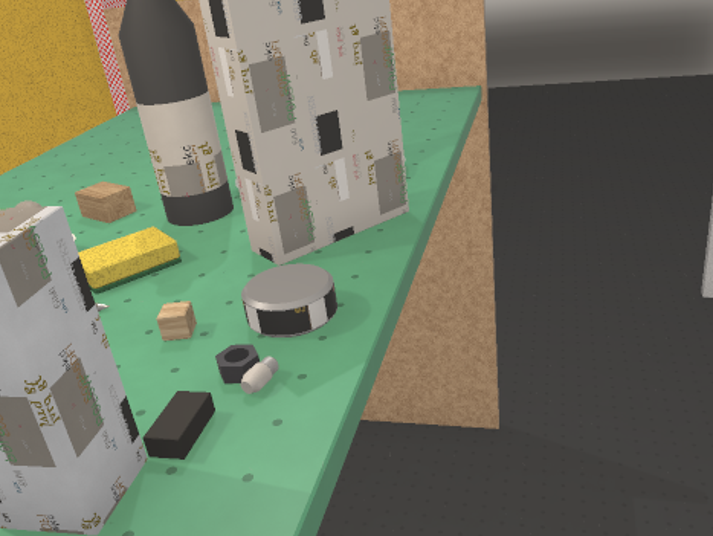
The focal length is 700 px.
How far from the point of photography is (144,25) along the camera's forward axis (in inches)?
31.27

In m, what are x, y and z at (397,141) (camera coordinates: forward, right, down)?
(0.808, 0.047, -0.145)

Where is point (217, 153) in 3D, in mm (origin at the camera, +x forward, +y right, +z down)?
(887, -175, -144)

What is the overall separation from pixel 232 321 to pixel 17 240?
30.1 cm

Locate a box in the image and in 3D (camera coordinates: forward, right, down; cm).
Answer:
(309, 96), at (71.9, -4.8, -17.4)

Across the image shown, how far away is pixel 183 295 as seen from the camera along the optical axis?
0.723m

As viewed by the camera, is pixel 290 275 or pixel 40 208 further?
pixel 290 275

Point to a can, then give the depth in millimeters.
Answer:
[289,300], 611 millimeters

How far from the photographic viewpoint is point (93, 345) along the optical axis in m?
0.438

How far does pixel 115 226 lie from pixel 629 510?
1.202m

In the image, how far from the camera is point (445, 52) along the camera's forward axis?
1.377 meters

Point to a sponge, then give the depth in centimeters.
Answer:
(129, 258), 75.9 centimeters

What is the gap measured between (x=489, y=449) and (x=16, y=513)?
1400mm

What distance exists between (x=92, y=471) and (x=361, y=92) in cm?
48.1

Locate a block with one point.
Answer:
(179, 425)

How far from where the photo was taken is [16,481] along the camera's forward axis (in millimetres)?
428

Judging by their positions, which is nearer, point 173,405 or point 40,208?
point 40,208

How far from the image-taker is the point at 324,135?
0.744m

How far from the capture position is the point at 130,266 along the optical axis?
0.762 m

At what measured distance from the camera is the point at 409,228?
80.6cm
